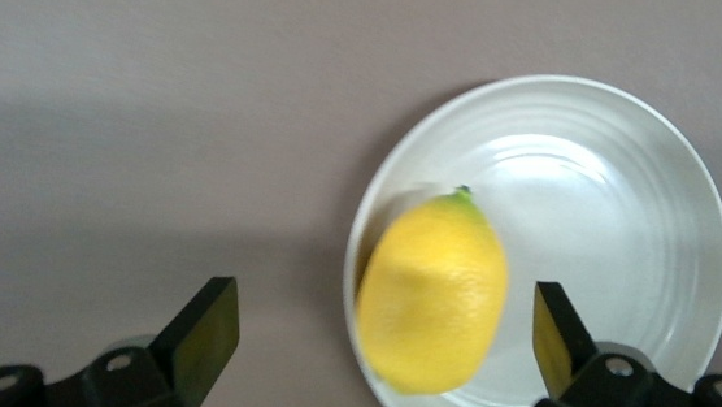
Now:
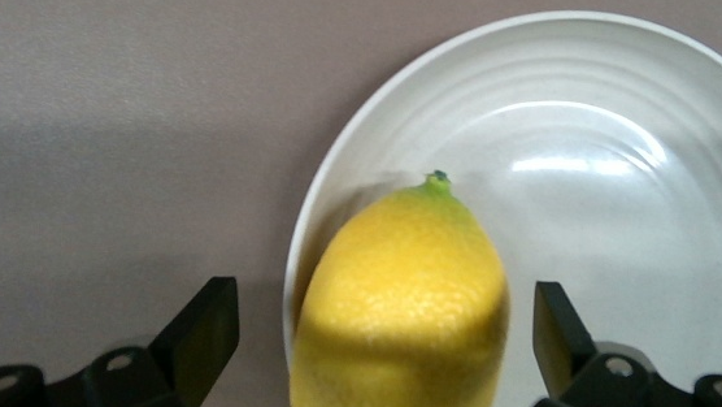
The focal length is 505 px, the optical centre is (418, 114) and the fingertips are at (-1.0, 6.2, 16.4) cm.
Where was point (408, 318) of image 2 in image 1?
[443, 282]
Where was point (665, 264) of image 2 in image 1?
[610, 253]
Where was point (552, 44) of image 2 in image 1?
[539, 95]
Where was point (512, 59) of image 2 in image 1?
[510, 104]
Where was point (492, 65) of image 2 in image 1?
[495, 108]
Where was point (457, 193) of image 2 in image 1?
[476, 201]
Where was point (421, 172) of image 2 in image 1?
[446, 183]
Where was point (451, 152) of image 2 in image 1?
[462, 169]
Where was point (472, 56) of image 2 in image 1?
[482, 102]
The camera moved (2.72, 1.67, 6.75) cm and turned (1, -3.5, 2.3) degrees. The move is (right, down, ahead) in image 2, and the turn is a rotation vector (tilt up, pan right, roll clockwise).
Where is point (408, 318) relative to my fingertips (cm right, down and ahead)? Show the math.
Same point in image 1: (443, 282)
Lens distortion: small
Without the rotation = (443, 282) rotated by (-1, 3.5, -2.3) degrees = (481, 291)
Parallax in x = 481 - 408 = 73 px
Pixels from centre = 481 - 418 = 63 px
Depth = (focal length · move right - pixels from centre · move ahead) / parallax = (505 · 2.72 - 63 · 6.75) / 73 = (1373.6 - 425.25) / 73 = 948.35 / 73 = 13.0 cm
Right of the camera = (x - centre x) · depth / focal length = (408 - 418) · 13.0 / 505 = -0.3 cm
Down from the camera = (y - centre y) · depth / focal length = (318 - 114) · 13.0 / 505 = 5.3 cm
From the fingertips = (right, down, depth) - fingertips = (-0.3, 5.3, 13.0) - (-1.0, 6.2, 16.4) = (0.7, -0.9, -3.4) cm
Is that point where the fingertips would close? maybe
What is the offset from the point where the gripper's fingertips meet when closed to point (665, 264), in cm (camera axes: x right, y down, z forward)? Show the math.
Same point in image 1: (610, 253)
Lens distortion: small
Without the rotation = (610, 253) rotated by (-1, 3.5, -2.3) degrees = (653, 258)
Parallax in x = 653 - 665 = -12 px
Pixels from centre = 653 - 418 = 235 px
Depth = (focal length · move right - pixels from centre · move ahead) / parallax = (505 · 2.72 - 235 · 6.75) / (-12) = (1373.6 - 1586.25) / (-12) = -212.65 / (-12) = 17.7 cm
Right of the camera = (x - centre x) · depth / focal length = (665 - 418) · 17.7 / 505 = 8.7 cm
Down from the camera = (y - centre y) · depth / focal length = (264 - 114) · 17.7 / 505 = 5.3 cm
From the fingertips = (right, down, depth) - fingertips = (8.7, 5.3, 17.7) - (-1.0, 6.2, 16.4) = (9.7, -0.9, 1.3) cm
Is that point where the fingertips would close? no
